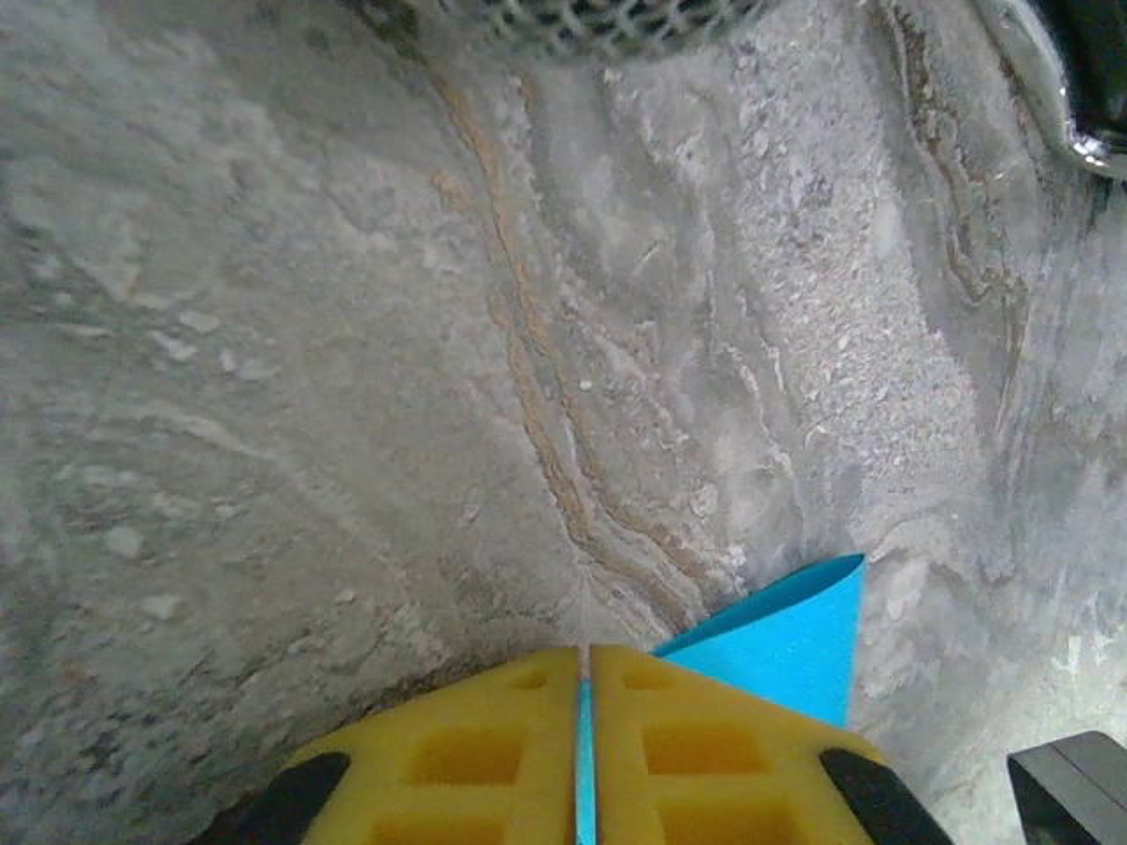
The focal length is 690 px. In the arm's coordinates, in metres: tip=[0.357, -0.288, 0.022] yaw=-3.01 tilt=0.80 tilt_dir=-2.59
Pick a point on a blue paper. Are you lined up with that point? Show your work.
Blue paper: pixel (784, 643)
Going straight down, the gripper lands at: (558, 670)
Offset right in the picture ≈ 0.052 m
Offset up in the picture ≈ -0.012 m, after correcting for the viewing angle (in raw pixels, the point is above the landing spot)
Picture right, in the arm's axes = (cos(yaw), sin(yaw)) = (cos(-3.01), sin(-3.01)) = (-0.991, -0.131)
Picture up, in the arm's axes = (-sin(yaw), cos(yaw)) = (0.131, -0.991)
Move = offset right × picture right + offset up × picture up = 0.052 × (-0.991, -0.131) + (-0.012) × (0.131, -0.991) = (-0.053, 0.005) m
New position = tip + move = (0.357, -0.288) + (-0.053, 0.005) = (0.304, -0.283) m
Distance to move = √((-0.053)² + 0.005²) = 0.053 m
Lined up (within 0.02 m)? 0.053 ≥ 0.02, so no
